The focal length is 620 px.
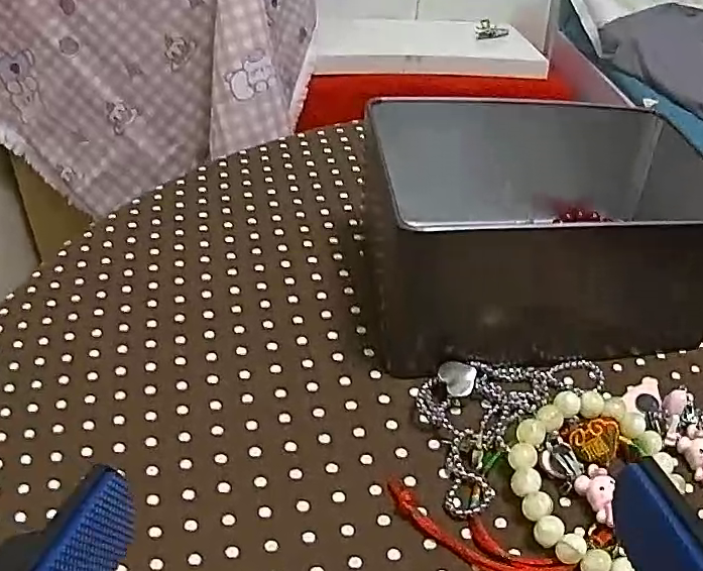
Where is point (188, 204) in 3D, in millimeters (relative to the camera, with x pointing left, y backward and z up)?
(83, -308, 41)

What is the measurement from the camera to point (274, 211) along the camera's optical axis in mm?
306

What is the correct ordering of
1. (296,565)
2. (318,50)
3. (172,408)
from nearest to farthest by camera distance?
(296,565), (172,408), (318,50)

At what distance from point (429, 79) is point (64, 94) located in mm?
789

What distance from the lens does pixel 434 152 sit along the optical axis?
0.268 metres

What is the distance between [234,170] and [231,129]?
0.560 m

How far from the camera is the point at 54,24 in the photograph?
808 millimetres

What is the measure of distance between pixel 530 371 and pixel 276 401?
0.312 feet

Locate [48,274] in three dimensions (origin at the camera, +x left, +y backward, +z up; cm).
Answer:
(14.0, -26.5, 0.5)

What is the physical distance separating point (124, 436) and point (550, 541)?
0.473ft

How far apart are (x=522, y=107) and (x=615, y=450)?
0.148m

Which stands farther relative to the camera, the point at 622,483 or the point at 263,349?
the point at 263,349

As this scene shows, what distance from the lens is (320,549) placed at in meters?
0.174

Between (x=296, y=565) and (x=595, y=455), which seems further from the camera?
(x=595, y=455)

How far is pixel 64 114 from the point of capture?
2.929ft

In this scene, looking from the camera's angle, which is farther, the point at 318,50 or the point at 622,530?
the point at 318,50

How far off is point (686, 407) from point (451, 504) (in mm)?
97

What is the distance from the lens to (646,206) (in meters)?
0.277

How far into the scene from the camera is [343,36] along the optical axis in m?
1.412

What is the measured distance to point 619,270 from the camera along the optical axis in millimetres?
201

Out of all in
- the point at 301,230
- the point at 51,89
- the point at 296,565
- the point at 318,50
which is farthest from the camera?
the point at 318,50

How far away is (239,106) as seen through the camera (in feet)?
2.764

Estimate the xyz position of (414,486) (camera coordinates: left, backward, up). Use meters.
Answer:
(-0.020, -0.192, -0.064)
